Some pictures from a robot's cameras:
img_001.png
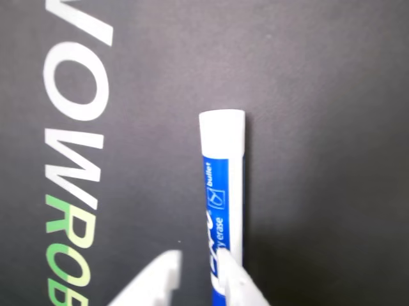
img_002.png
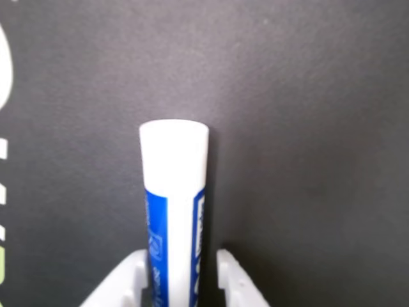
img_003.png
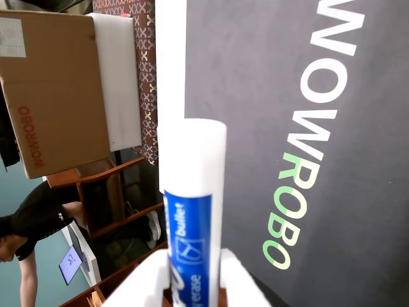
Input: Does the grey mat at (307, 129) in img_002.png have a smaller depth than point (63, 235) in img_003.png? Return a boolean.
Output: true
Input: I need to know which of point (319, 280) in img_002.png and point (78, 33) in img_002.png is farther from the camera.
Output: point (319, 280) in img_002.png
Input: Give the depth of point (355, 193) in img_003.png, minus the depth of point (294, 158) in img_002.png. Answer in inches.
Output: 5.3 inches
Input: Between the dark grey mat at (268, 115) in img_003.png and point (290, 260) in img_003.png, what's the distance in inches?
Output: around 7.1 inches
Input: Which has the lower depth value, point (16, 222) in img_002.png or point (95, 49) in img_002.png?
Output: point (95, 49) in img_002.png
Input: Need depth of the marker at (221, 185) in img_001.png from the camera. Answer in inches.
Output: around 3.7 inches
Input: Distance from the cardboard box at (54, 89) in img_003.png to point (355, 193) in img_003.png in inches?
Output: around 25.9 inches
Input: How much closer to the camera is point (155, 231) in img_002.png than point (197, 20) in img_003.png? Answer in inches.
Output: 8.8 inches
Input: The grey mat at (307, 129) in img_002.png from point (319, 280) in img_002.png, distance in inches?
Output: around 2.5 inches
